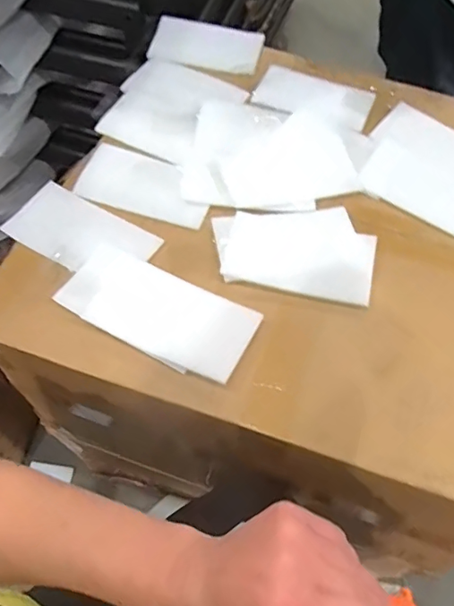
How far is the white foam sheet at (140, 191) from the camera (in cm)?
53.3
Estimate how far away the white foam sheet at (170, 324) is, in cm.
45.2
